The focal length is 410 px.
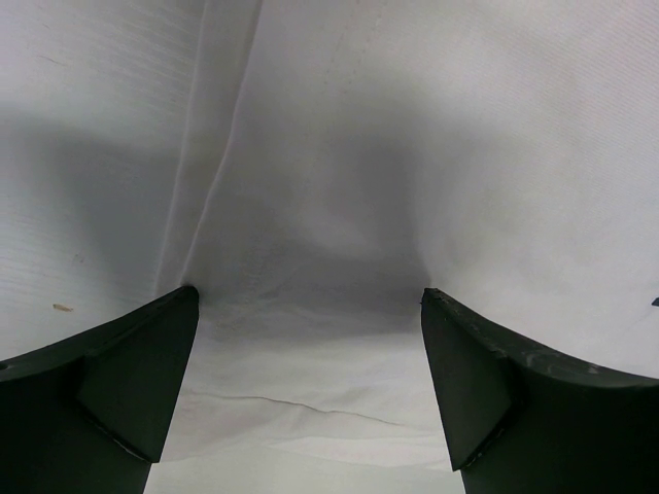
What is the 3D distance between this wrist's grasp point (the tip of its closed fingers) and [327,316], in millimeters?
17

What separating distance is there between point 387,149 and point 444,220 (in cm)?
3.3

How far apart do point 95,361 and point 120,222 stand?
58 millimetres

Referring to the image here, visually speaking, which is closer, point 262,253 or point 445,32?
point 445,32

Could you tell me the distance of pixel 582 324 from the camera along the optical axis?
6.75 inches

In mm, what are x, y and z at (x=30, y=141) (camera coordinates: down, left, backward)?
(-30, 81, -110)

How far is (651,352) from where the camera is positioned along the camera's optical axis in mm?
187

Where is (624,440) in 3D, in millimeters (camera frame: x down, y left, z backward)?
(25, -39, -52)

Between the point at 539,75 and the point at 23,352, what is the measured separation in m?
0.215

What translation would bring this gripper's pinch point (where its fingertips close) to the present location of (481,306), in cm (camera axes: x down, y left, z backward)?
(0.5, -6.9, -1.1)

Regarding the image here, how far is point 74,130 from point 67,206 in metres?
0.027

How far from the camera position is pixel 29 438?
0.067 metres

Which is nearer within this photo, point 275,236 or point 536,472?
point 536,472

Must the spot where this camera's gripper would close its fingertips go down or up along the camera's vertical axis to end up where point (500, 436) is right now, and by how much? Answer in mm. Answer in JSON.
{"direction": "down", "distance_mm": 21}

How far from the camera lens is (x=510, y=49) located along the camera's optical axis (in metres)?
0.099

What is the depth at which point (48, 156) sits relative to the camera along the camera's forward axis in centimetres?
11.4

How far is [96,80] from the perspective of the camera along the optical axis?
0.101 meters

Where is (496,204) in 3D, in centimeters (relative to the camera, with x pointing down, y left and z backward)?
(-1.5, -5.6, -12.9)

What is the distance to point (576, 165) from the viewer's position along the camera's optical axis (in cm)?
12.0

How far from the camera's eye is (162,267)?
142mm

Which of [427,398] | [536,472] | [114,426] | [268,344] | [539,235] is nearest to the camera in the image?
[536,472]

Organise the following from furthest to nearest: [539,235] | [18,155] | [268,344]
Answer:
1. [268,344]
2. [539,235]
3. [18,155]

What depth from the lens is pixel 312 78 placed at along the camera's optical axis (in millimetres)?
102

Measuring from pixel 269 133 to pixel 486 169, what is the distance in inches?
2.56

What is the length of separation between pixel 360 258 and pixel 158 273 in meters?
0.072

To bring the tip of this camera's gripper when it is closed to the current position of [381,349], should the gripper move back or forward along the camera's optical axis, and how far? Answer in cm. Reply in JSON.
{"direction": "forward", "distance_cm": 2.8}

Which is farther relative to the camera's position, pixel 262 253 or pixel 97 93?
pixel 262 253
